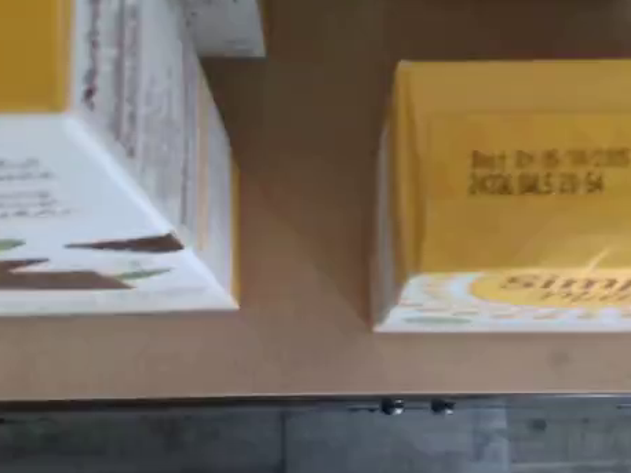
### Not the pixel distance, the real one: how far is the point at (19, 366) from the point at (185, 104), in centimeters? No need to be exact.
That's roughly 15 centimeters.

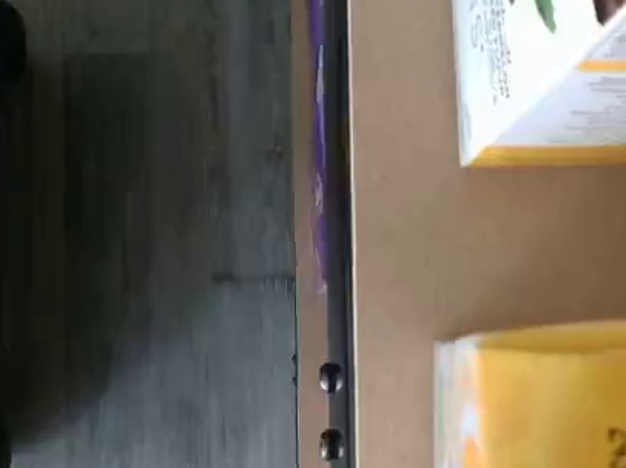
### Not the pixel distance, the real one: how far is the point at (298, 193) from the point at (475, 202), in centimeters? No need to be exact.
That's roughly 67 centimeters.

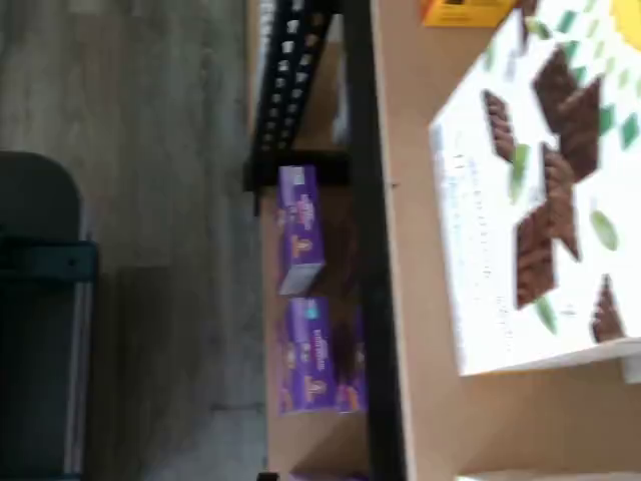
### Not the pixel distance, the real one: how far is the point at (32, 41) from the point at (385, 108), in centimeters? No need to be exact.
That's roughly 99 centimeters.

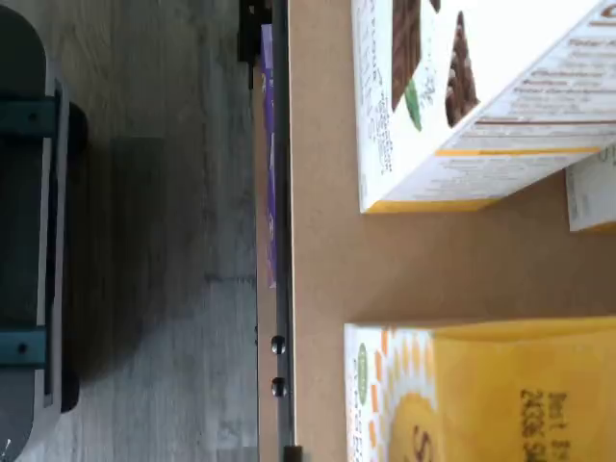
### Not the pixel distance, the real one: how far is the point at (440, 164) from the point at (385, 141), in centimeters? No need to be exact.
That's roughly 4 centimeters.

